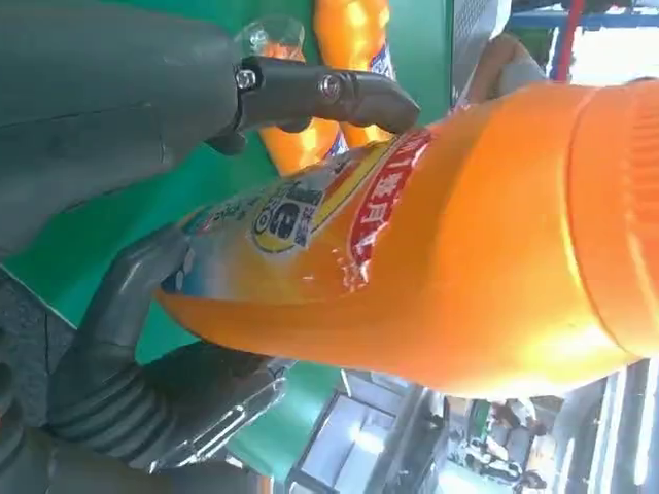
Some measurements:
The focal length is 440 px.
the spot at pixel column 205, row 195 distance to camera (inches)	14.2
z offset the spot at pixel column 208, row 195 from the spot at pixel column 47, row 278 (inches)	4.1
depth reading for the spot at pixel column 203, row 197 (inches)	14.1
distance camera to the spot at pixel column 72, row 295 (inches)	11.0
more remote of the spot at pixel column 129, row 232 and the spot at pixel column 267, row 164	spot at pixel column 267, row 164
